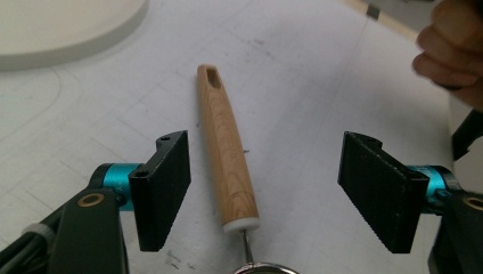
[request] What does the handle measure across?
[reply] 20 mm
